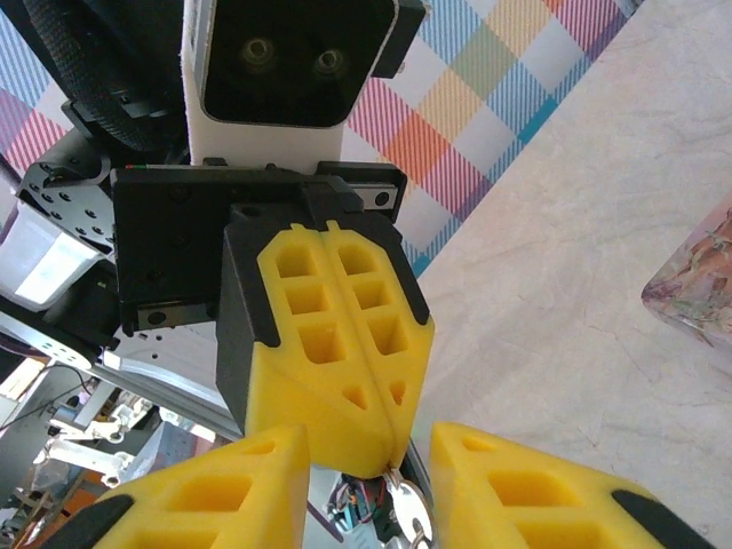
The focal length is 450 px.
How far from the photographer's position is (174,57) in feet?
0.56

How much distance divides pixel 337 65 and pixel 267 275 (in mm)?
58

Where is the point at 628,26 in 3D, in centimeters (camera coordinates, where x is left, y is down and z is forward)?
(-40.0, -37.2, 66.5)

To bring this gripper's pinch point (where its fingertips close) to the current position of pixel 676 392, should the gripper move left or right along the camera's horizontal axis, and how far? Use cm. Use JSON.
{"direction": "right", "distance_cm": 23.3}

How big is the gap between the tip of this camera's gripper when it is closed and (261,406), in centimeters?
2.9

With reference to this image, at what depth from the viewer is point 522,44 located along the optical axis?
2.402ft

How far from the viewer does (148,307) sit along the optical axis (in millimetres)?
153

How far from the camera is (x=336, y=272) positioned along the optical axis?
4.77 inches

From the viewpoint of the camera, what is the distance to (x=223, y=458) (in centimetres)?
7.6

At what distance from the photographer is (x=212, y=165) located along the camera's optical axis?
0.14 m

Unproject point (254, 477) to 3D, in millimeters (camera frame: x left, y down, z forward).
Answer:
(17, 32, 70)

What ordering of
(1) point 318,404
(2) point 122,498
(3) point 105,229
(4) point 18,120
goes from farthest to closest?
(4) point 18,120 > (3) point 105,229 > (1) point 318,404 > (2) point 122,498

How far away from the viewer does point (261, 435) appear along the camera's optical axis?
0.08 m

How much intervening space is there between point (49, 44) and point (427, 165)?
65.1 centimetres

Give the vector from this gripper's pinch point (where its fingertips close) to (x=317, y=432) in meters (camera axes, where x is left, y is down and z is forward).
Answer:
(0.012, 0.002, 0.013)

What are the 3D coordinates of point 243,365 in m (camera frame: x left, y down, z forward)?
(0.029, 0.022, 0.112)

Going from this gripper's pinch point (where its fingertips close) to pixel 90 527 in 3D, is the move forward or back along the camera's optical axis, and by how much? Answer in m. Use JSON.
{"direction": "back", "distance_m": 0.035}

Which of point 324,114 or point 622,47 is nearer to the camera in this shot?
point 324,114

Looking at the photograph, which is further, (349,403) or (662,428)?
(662,428)

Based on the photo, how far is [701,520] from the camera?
27.8 centimetres

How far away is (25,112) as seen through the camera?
63.8 centimetres

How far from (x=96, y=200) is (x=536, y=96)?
74.8 centimetres

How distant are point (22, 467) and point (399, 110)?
1.09 metres

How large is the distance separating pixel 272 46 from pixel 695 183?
458 millimetres

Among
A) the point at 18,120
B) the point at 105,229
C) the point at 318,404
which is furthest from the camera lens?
the point at 18,120

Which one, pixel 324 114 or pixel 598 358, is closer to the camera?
pixel 324 114

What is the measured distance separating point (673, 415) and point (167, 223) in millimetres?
362
